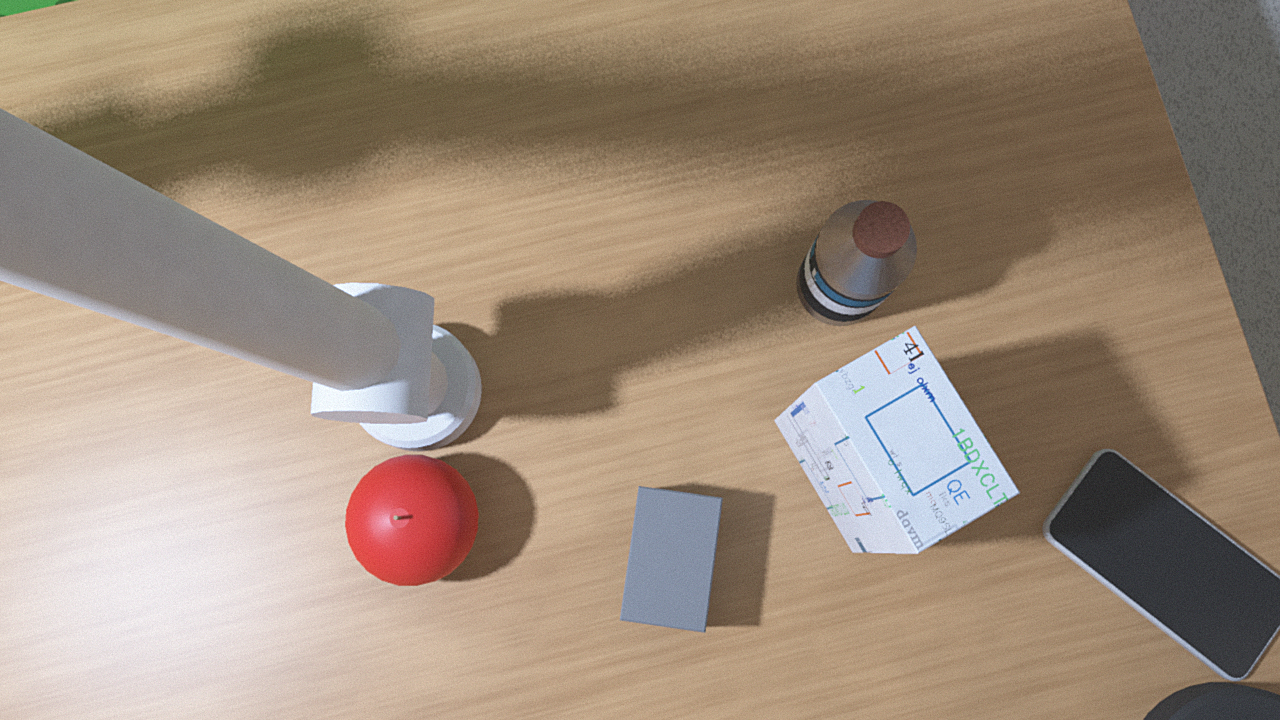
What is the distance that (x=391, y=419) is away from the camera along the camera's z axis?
592 millimetres

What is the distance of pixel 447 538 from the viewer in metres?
0.641

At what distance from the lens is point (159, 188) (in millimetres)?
745

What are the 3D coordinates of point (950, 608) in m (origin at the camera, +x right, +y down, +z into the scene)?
(0.202, 0.162, 0.698)

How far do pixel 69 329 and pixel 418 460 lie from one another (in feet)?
0.897

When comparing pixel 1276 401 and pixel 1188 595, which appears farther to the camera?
pixel 1276 401

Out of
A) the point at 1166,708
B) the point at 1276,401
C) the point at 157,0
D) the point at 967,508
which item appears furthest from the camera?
the point at 1276,401

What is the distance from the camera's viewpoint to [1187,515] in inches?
27.61

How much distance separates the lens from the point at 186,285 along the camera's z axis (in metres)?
0.386

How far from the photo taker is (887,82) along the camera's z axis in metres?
0.761

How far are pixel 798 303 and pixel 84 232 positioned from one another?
19.29 inches

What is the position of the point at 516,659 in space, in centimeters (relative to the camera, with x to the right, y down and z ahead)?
(-8.0, 19.3, 69.2)

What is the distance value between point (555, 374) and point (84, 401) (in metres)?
0.316

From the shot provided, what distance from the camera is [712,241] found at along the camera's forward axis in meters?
0.740

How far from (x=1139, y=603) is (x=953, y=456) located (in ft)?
0.789

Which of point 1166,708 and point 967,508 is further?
point 1166,708

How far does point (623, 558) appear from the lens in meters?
0.703
